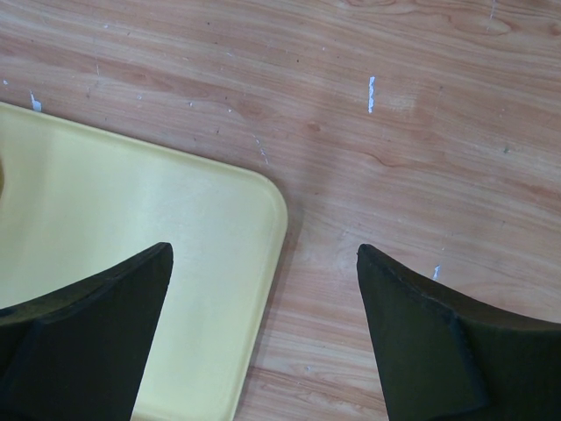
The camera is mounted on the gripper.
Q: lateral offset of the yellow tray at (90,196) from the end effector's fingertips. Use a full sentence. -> The left-right offset of the yellow tray with respect to the end effector is 138 mm to the left.
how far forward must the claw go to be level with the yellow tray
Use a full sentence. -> Only counting the approach direction, the yellow tray is forward of the fingertip plane by 93 mm.
